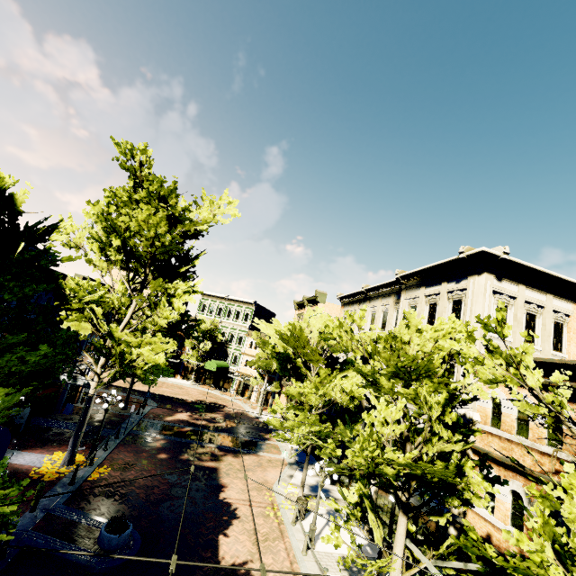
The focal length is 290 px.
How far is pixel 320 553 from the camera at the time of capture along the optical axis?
1259 centimetres

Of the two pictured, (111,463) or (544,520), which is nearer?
(544,520)

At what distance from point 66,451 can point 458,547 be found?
62.1 ft

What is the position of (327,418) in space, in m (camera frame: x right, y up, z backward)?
(2.68, -8.96, -19.70)

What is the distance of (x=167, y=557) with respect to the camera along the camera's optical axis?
10602 millimetres

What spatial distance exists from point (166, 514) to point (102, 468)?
507cm

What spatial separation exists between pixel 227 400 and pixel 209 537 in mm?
27705

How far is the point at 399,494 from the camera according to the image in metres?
9.27

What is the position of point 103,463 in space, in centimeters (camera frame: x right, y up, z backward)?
(-1018, -968, -1592)

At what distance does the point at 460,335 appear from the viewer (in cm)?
611

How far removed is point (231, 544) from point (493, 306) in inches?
596

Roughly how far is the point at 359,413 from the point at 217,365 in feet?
86.6

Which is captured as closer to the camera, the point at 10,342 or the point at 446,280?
the point at 10,342

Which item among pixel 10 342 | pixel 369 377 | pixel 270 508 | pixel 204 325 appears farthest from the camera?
pixel 204 325

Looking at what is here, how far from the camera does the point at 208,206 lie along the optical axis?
701 inches

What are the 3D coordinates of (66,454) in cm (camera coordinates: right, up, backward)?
(-1129, -845, -1466)

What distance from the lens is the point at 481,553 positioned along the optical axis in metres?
4.99

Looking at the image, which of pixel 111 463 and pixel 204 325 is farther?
pixel 204 325

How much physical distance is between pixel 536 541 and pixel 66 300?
10449 millimetres

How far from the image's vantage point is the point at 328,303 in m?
32.8

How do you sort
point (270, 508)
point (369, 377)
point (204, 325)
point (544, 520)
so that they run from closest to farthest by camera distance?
point (544, 520) → point (369, 377) → point (270, 508) → point (204, 325)

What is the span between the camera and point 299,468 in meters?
21.3

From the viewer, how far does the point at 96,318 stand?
13531 mm
